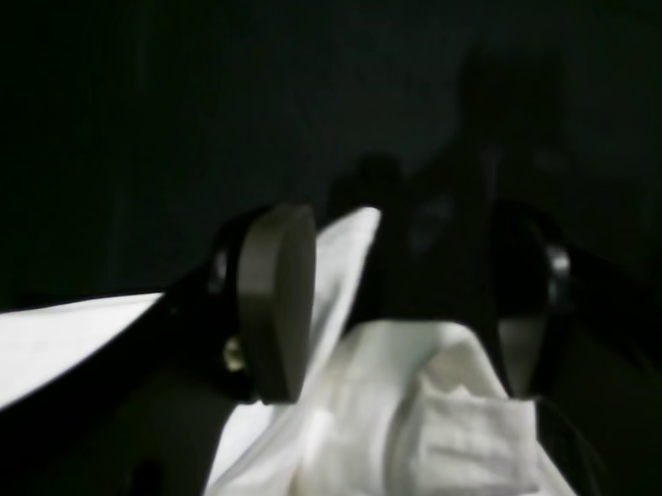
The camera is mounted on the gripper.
Estimate how far from the lens the surface at 647,68 is.
7 inches
The surface at 657,12 or the surface at 24,23, which one's closer?
the surface at 657,12
The surface at 382,35 is less than 3 inches from camera, true?
no
What is the true 3D distance from the surface at 415,228 to the surface at 599,65?
4 inches
